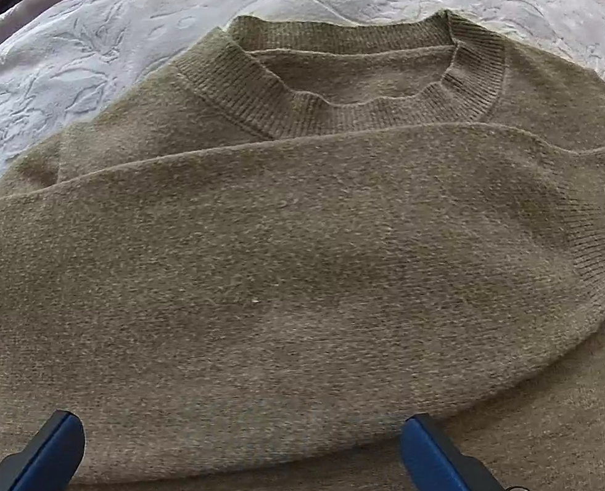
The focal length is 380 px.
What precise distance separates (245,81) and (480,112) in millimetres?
118

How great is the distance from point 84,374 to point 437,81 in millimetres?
221

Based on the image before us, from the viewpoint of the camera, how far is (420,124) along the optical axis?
17.2 cm

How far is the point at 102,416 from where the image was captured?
12.3cm

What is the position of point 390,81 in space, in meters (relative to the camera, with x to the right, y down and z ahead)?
(0.048, -0.087, 0.185)

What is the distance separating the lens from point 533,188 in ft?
0.51

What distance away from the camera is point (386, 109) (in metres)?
0.17

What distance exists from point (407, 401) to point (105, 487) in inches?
4.75

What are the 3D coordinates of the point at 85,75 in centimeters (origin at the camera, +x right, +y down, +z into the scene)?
(-14.2, -12.6, 21.5)

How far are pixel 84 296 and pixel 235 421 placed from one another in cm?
8.2

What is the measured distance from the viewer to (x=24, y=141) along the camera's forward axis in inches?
7.63

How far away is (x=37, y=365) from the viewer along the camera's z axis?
0.13 m

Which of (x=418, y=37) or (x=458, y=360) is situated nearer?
(x=458, y=360)

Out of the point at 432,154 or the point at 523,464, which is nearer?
the point at 523,464

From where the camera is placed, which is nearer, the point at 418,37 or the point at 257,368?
the point at 257,368

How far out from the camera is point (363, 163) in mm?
156

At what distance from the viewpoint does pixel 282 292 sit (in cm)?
13.9

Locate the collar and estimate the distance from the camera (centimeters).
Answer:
(367, 88), 18.6 centimeters
